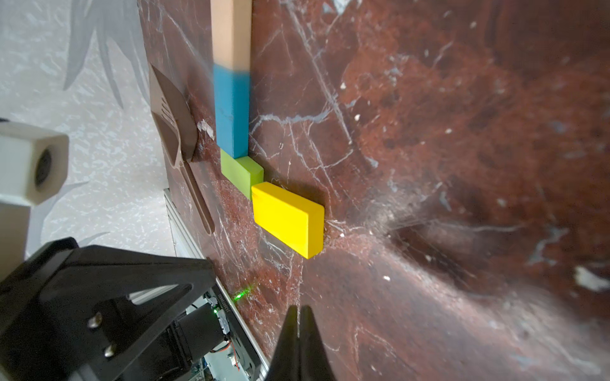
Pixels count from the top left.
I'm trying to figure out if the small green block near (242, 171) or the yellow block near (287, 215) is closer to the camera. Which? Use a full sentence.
Comparing the small green block near (242, 171) and the yellow block near (287, 215), the smaller distance from the camera belongs to the yellow block.

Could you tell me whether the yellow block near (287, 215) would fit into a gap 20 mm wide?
nope

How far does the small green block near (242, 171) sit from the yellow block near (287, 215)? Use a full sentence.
The direct distance between the yellow block near (287, 215) and the small green block near (242, 171) works out to 5.7 cm.

